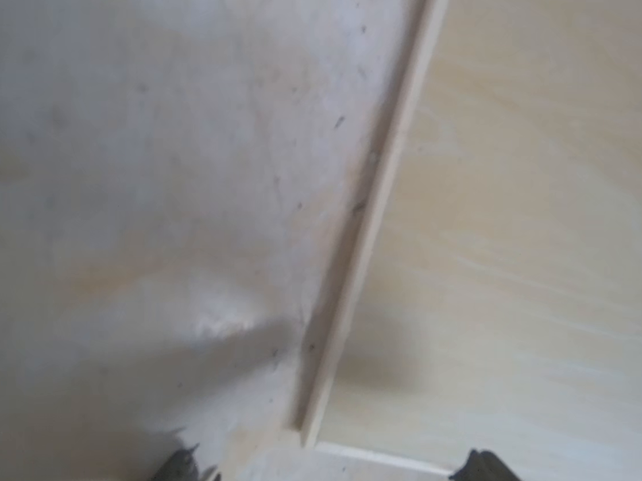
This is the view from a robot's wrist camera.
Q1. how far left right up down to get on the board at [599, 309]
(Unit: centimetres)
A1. 9.3cm right; 1.1cm up

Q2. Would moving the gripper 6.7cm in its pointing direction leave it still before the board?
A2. no

